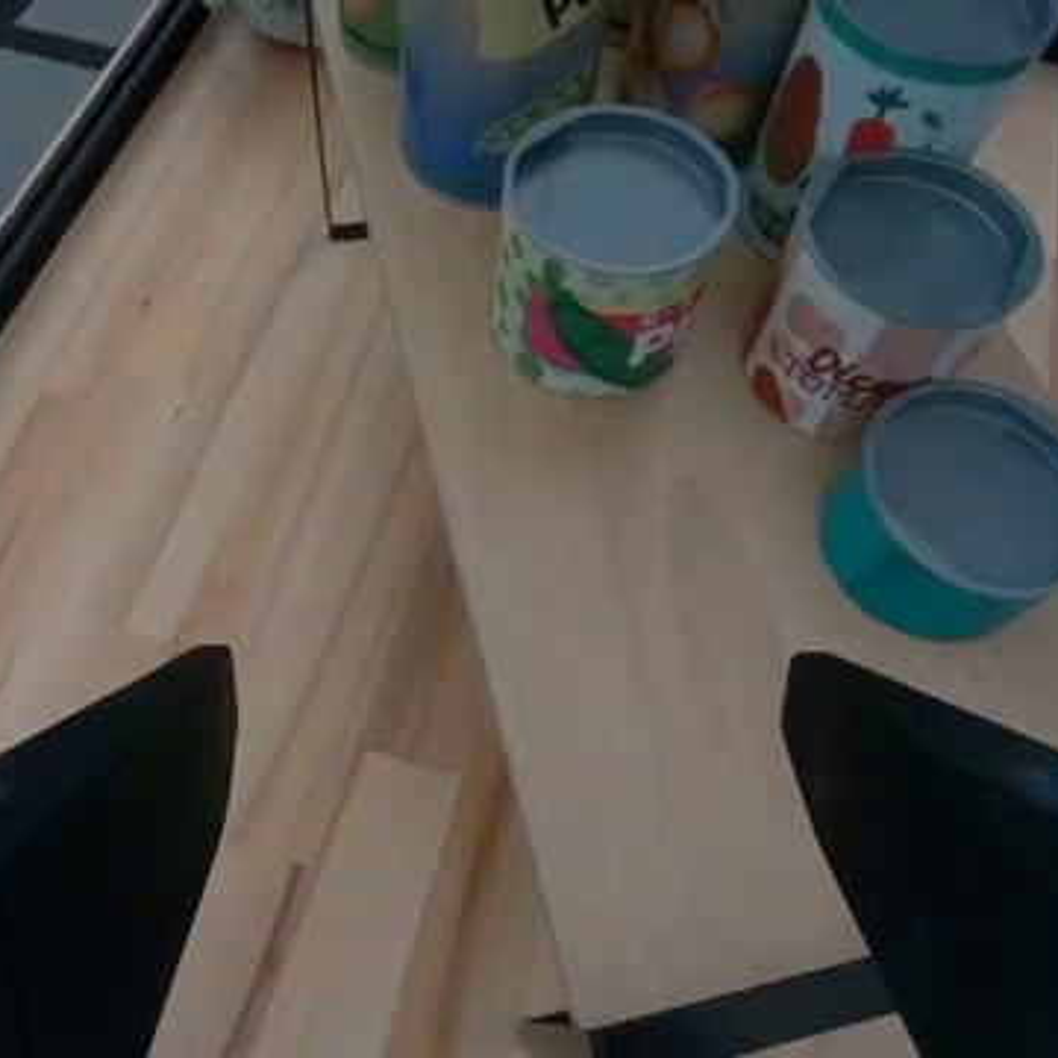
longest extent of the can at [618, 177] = 8.2 centimetres
